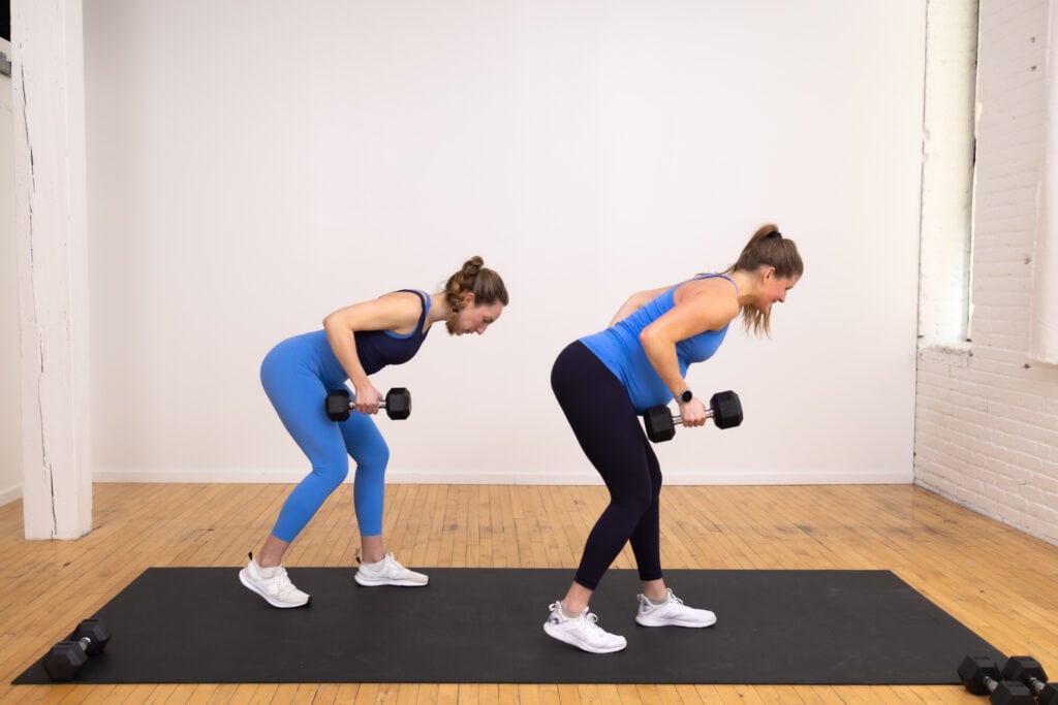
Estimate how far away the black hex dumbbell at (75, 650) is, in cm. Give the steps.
Edges: (102, 623), (48, 678)
Real size ~ 19.2 cm
Size in the image = sqrt((102 - 48)**2 + (678 - 623)**2) = 77 px
Focal length ~ 960 px
Depth = focal length * real size / size in the image = 960 * 19.2 / 77 = 239.4 cm
